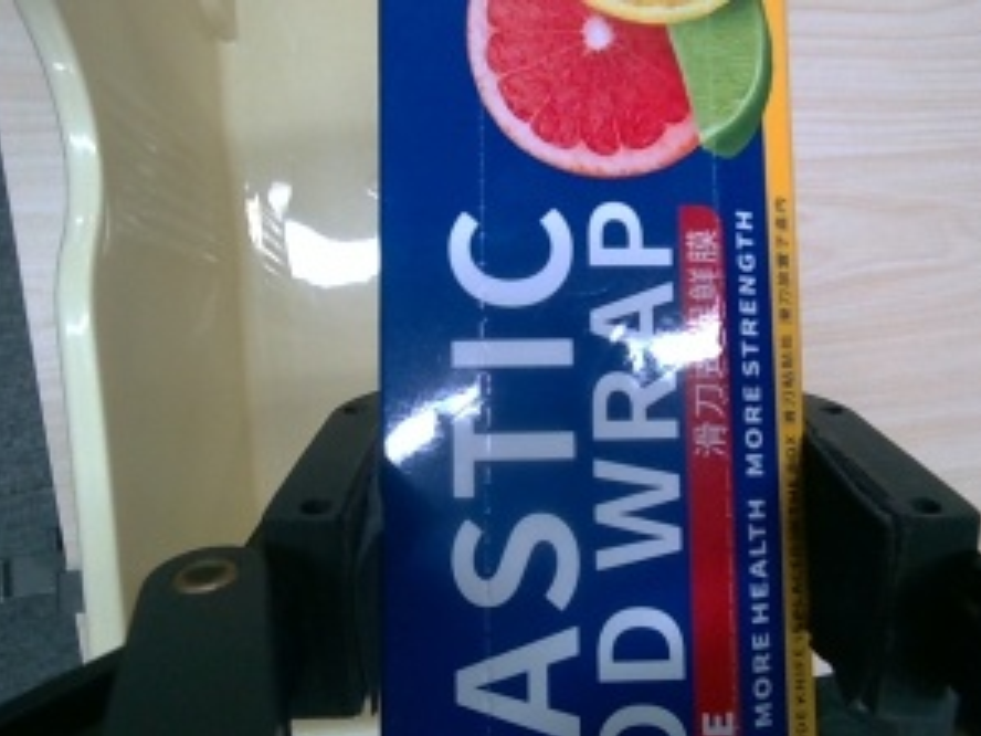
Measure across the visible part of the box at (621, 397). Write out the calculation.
Actual size: about 5.1 cm
Opposite edges: (383, 399), (804, 396)
Apparent size = sqrt((804 - 383)^2 + (399 - 396)^2) = 421 px
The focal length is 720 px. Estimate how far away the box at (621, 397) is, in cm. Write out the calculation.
Depth = focal length * actual size / apparent size = 720 * 5.1 / 421 = 8.7 cm
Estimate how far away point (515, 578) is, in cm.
8.3
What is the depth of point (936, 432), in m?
0.413
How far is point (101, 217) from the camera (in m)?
0.208
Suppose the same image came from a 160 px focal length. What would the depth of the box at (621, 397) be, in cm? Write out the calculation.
Depth = focal length * actual size / apparent size = 160 * 5.1 / 421 = 1.9 cm
